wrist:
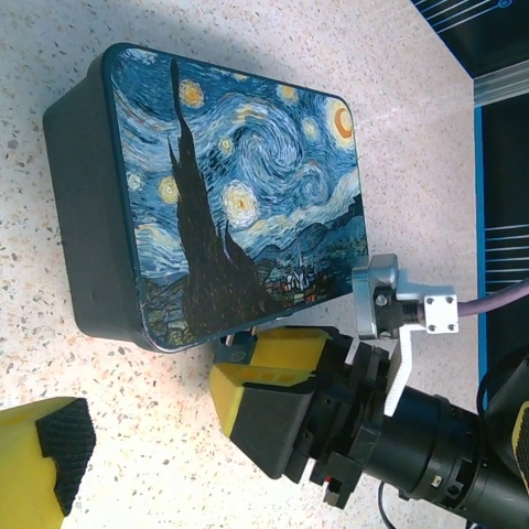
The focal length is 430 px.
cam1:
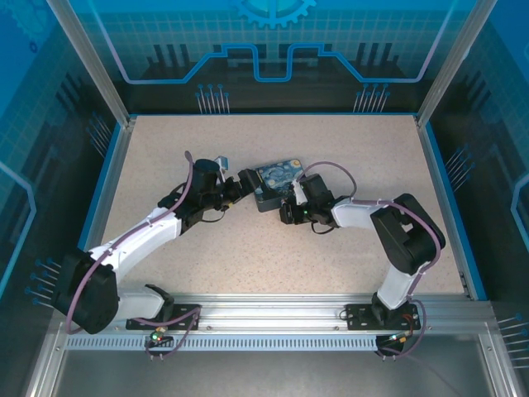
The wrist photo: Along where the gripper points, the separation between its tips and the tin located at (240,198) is 136 millimeters.
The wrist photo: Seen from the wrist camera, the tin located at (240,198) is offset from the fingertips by 30 millimeters to the left.
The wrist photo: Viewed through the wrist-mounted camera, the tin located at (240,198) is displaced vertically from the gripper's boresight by 5 millimeters up.
